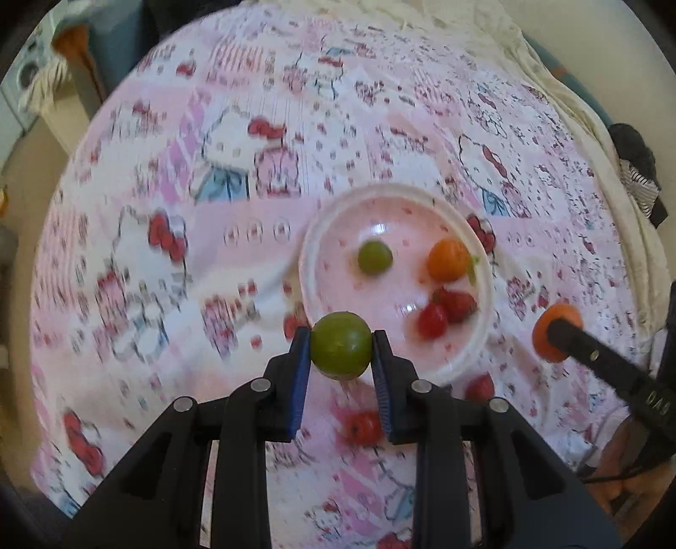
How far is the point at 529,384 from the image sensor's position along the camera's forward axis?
0.724ft

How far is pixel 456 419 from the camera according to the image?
58 mm

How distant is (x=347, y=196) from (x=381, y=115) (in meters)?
0.166

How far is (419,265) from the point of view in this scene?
254 millimetres

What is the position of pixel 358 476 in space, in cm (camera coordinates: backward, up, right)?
(-16.4, -16.8, 1.5)

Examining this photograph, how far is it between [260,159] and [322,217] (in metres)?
0.086

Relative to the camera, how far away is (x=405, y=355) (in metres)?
0.219

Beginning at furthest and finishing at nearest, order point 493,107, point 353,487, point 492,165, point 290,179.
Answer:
1. point 493,107
2. point 492,165
3. point 290,179
4. point 353,487

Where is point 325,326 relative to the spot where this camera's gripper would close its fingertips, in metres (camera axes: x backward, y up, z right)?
(0.019, 0.011, -0.006)

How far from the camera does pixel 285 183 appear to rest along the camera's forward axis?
0.224 meters

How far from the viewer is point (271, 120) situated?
249 mm

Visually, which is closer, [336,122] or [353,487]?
[353,487]

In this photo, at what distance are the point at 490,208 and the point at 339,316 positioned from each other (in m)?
0.275

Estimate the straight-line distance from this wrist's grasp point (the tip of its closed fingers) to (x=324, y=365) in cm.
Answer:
2.6

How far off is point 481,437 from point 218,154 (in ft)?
0.927

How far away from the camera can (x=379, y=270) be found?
224mm

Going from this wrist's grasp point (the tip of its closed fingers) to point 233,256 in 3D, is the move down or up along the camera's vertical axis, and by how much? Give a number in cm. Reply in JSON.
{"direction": "up", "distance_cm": 4.7}

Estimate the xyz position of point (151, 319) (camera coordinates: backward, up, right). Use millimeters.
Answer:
(-168, -39, -152)

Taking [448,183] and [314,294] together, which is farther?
[448,183]

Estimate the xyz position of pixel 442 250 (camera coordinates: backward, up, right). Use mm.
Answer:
(-232, 19, 98)

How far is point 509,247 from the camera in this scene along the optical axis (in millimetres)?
273

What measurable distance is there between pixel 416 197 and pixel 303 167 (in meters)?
0.118

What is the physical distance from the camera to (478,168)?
0.999ft

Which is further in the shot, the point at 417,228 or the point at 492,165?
the point at 492,165

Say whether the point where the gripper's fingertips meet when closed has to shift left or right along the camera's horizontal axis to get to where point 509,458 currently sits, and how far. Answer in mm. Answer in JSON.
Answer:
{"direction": "right", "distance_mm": 42}

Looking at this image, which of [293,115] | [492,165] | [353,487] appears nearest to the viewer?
[353,487]

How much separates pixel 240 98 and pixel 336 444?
0.375 meters
